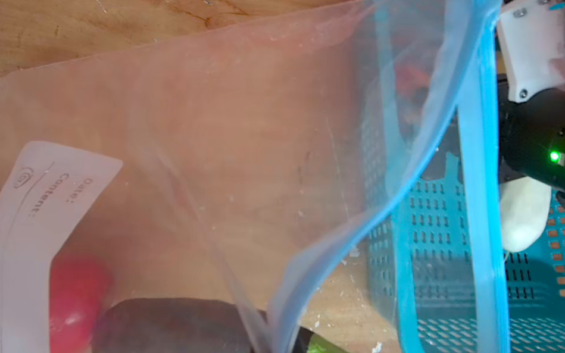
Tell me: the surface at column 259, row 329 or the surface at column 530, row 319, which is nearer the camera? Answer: surface at column 259, row 329
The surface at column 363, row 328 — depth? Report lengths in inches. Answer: 14.4
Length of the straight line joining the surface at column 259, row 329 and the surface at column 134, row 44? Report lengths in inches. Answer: 13.0
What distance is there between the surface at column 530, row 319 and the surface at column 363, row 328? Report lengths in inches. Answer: 6.4
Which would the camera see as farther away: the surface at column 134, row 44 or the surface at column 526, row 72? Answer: surface at column 134, row 44
